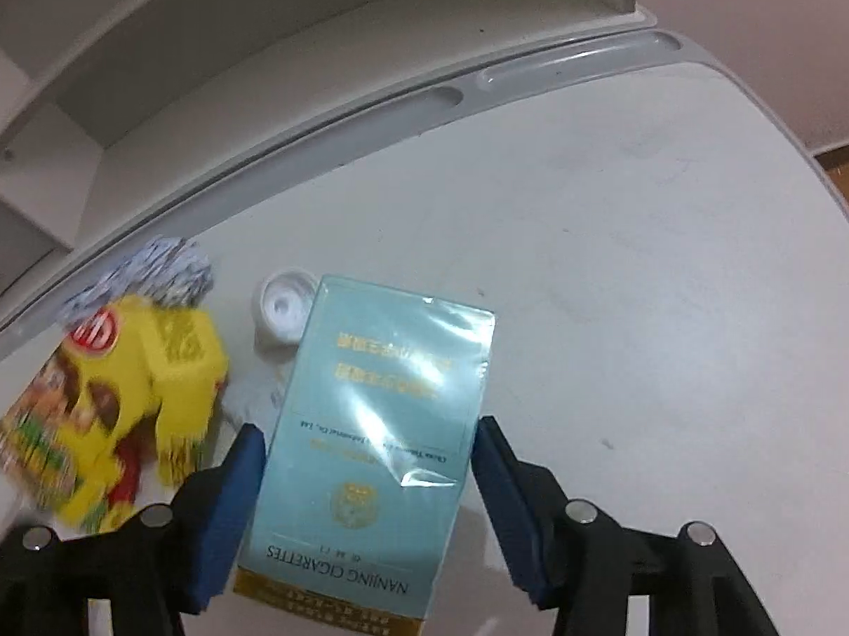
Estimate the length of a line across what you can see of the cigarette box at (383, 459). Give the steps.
Physical span ≈ 5.5 cm
Edges: (274, 430), (465, 482)
Span in pixels = sqrt((465 - 274)^2 + (482 - 430)^2) = 198 px
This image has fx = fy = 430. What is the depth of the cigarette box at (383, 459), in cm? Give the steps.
Distance = focal length * physical span / span in pixels = 430 * 5.5 / 198 = 11.9 cm
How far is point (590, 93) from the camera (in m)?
0.189
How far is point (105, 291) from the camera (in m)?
0.196
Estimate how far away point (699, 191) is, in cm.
14.7
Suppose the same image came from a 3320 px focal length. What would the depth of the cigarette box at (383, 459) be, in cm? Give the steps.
Distance = focal length * physical span / span in pixels = 3320 * 5.5 / 198 = 92.2 cm
